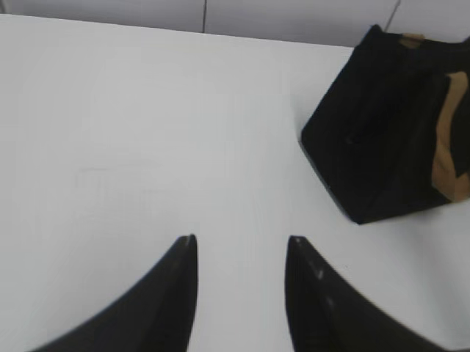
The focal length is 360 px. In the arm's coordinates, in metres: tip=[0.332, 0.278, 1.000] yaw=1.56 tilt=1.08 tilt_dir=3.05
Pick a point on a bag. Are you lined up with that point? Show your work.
Bag: pixel (389, 140)
Spot straight below the gripper: below the image
Gap right in the image: about 0.155 m
Gap up in the image: about 0.187 m
Image right, in the arm's axes = (cos(yaw), sin(yaw)) = (cos(1.56), sin(1.56)) = (0.011, 1.000)
Image up, in the arm's axes = (-sin(yaw), cos(yaw)) = (-1.000, 0.011)
Move = gap right * image right + gap up * image up = 0.155 * (0.011, 1.000) + 0.187 * (-1.000, 0.011) = (-0.185, 0.157) m
New position = tip + move = (0.332, 0.278) + (-0.185, 0.157) = (0.147, 0.435) m
Distance to move = sqrt((-0.185)^2 + 0.157^2) = 0.243 m
Lined up (within 0.02 m)? 0.243 >= 0.02, so no
